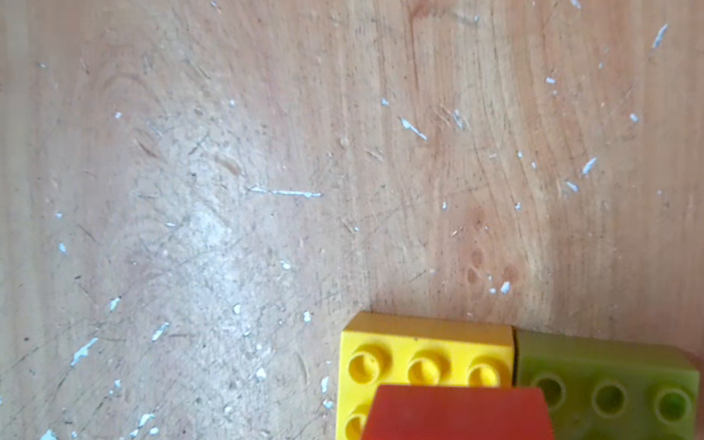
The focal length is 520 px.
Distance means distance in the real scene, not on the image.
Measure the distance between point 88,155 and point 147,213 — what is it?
26 millimetres

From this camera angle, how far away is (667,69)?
0.442ft

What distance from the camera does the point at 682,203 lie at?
0.136 metres

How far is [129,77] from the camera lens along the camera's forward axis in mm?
179

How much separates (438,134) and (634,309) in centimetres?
7.7

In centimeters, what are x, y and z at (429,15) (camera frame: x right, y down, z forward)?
(2.4, -5.7, 15.2)

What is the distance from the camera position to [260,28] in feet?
0.547

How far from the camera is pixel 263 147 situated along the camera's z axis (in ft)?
0.555

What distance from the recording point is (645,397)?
12.6cm

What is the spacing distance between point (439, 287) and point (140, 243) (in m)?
0.096

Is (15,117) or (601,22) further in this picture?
(15,117)

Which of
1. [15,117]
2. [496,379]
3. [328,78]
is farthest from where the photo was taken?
[15,117]

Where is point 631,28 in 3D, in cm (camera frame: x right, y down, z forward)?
(8.0, -5.2, 13.7)

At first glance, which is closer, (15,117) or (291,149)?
(291,149)

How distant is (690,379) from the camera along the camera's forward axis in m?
0.123

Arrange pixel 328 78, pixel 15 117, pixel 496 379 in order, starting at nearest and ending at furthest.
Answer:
1. pixel 496 379
2. pixel 328 78
3. pixel 15 117

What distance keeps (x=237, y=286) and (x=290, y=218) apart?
27 mm

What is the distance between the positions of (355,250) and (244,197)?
0.038 m

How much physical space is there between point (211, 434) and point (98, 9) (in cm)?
13.0

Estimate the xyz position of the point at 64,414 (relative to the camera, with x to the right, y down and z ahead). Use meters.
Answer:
(-0.091, 0.059, 0.195)

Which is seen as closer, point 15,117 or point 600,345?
point 600,345

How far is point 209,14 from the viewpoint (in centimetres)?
17.1

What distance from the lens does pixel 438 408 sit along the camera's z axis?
0.284 feet
